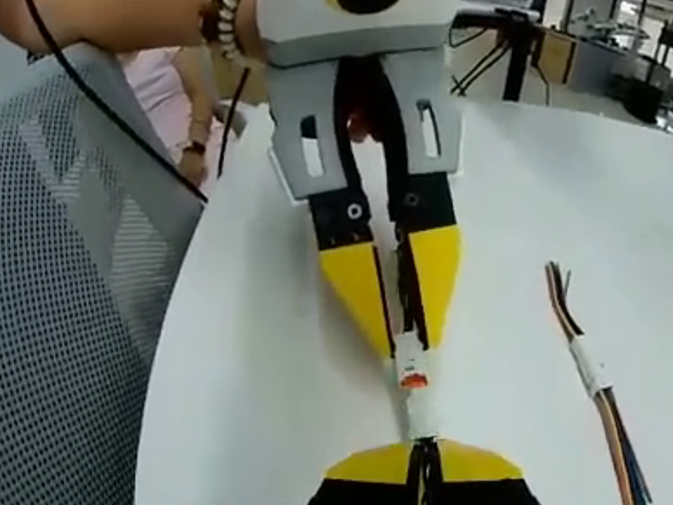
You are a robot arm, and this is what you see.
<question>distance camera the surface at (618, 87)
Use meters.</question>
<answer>3.244 meters.</answer>
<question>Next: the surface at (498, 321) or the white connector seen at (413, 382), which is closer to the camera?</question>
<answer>The white connector seen at (413, 382).</answer>
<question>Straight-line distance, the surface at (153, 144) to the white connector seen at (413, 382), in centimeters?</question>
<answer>24.9 centimeters.</answer>
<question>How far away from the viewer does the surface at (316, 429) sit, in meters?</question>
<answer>0.144 meters.</answer>
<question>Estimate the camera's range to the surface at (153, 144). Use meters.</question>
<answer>0.252 meters.</answer>
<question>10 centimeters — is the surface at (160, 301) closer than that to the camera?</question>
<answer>No.</answer>
